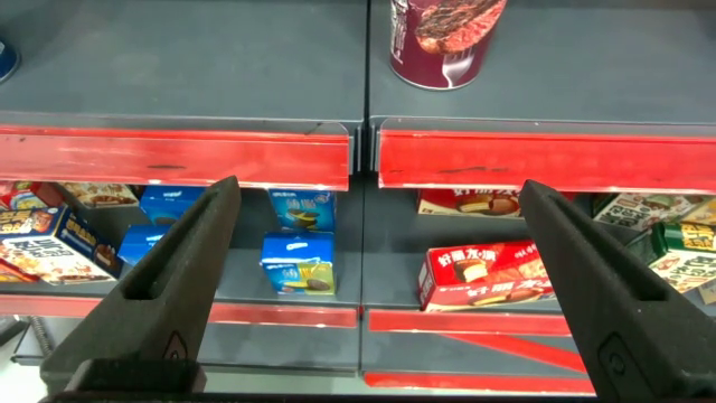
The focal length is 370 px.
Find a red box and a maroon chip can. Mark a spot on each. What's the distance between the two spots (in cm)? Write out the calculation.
Red box: pixel (473, 275), depth ≈ 49.6 cm
Maroon chip can: pixel (441, 33), depth ≈ 22.3 cm
Offset across the image ≈ 23.1 cm
Depth offset = 49.6 - 22.3 = 27.3 cm
Straight-line distance = sqrt(offset across the image^2 + depth offset^2) = sqrt(23.1^2 + 27.3^2) = 35.8 cm
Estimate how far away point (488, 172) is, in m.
0.249
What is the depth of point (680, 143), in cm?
23.2
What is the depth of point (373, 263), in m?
0.615
